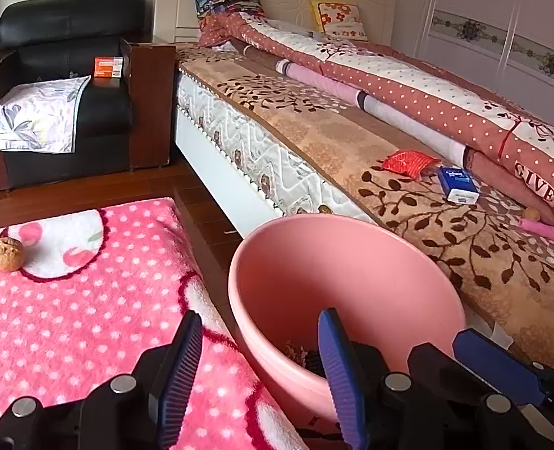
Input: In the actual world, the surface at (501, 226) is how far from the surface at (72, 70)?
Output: Looks like 1.745 metres.
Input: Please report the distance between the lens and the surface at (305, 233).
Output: Its depth is about 0.380 metres.
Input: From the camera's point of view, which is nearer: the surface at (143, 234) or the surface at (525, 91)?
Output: The surface at (143, 234) is closer to the camera.
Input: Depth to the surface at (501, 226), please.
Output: The camera is 0.472 metres from the surface at (501, 226).
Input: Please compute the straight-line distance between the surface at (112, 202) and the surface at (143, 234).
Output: Just about 0.986 metres.
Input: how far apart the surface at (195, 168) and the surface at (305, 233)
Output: My estimate is 0.976 metres.
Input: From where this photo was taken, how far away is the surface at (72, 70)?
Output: Somewhere near 1.324 metres.
